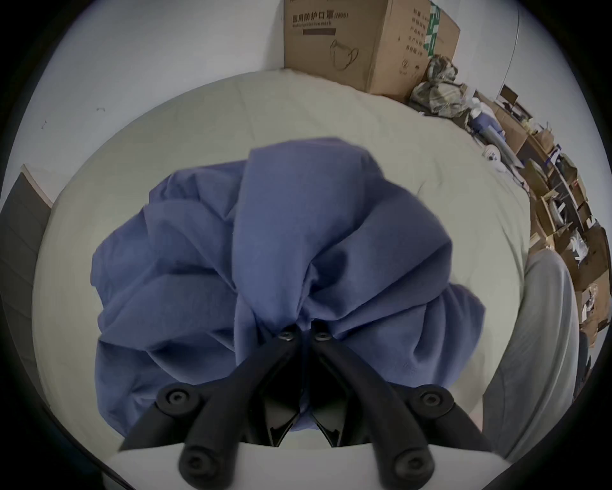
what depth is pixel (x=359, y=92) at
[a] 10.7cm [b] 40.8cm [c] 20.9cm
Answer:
b
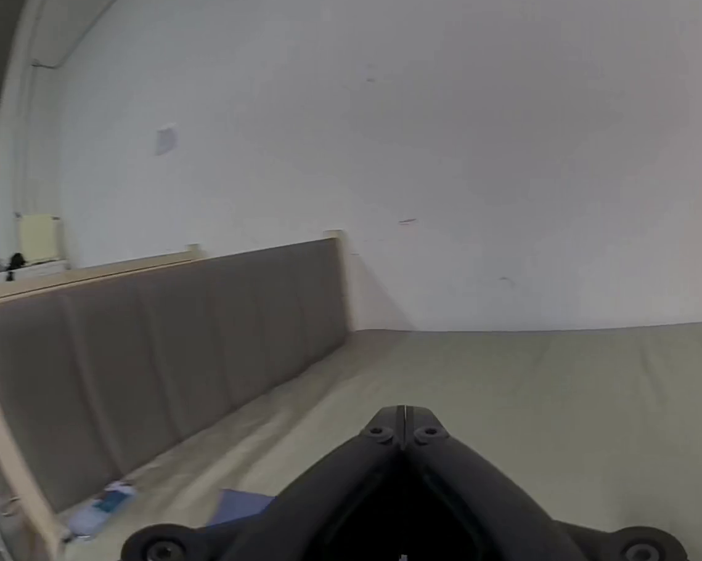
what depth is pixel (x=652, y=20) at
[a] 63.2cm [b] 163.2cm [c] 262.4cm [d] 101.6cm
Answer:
a
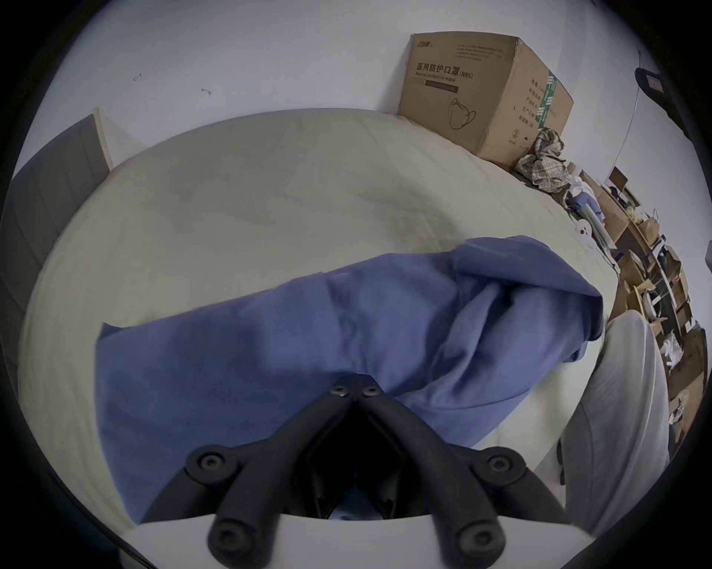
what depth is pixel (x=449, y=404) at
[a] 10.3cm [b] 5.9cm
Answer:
a
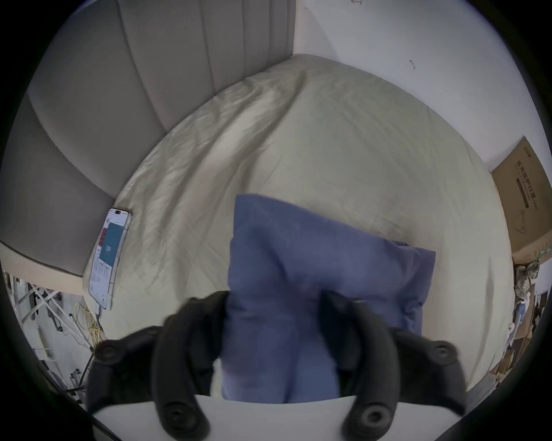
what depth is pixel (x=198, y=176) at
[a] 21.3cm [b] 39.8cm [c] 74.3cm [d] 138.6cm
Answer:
a
